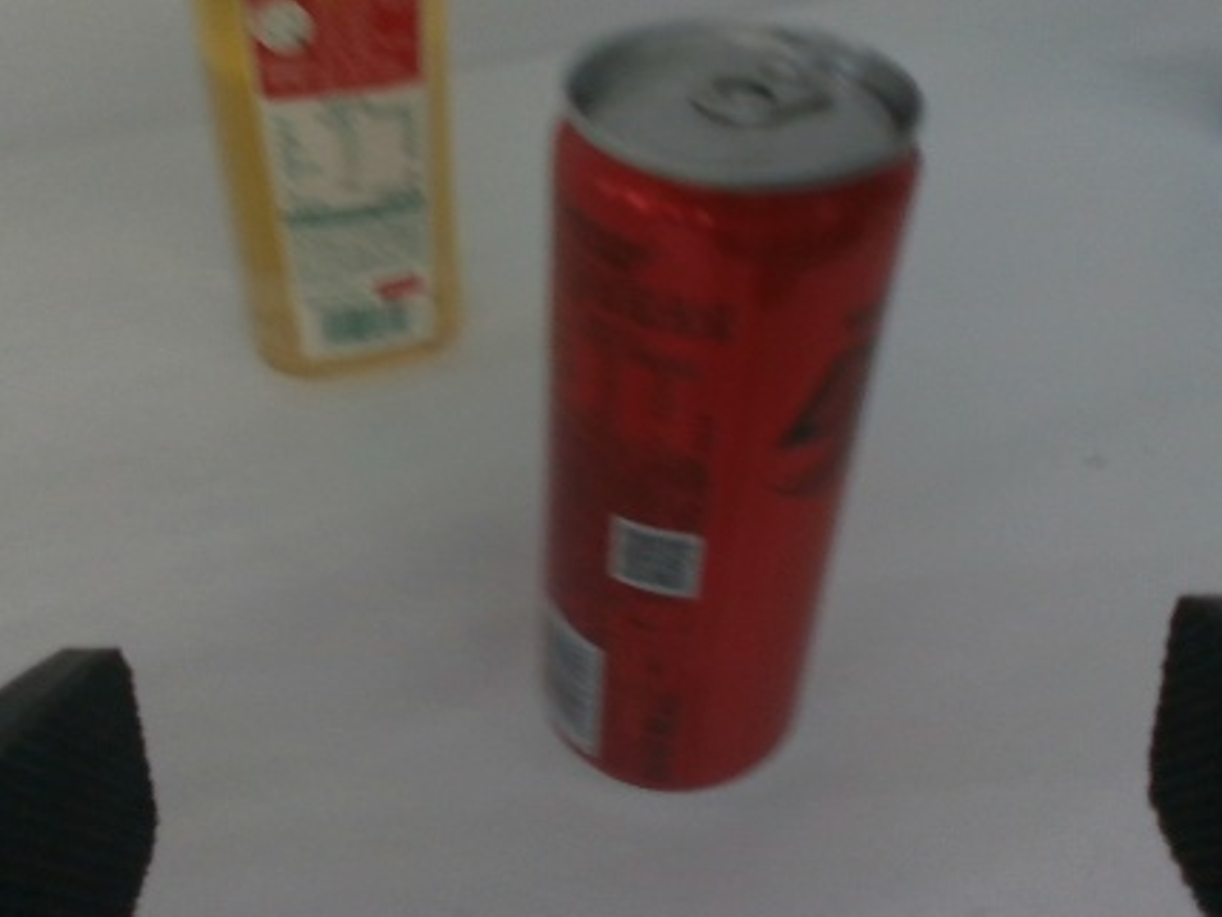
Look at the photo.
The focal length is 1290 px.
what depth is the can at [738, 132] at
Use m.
0.188 metres from the camera.
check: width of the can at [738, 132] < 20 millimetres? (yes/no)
no
